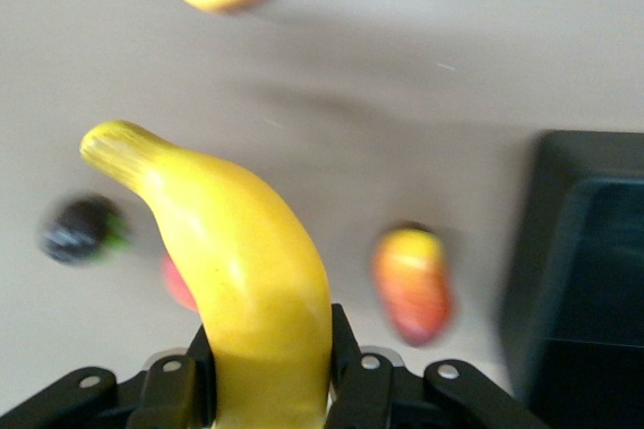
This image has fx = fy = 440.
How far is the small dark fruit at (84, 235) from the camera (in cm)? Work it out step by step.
Actual size: about 6.2 cm
Endpoints: (66, 201), (97, 260)
Apparent size = sqrt((97 - 66)^2 + (260 - 201)^2) = 67 px
Depth = focal length * actual size / apparent size = 440 * 6.2 / 67 = 40.7 cm
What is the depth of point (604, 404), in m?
0.379
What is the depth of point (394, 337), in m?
0.456
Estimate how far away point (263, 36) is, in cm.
33.8
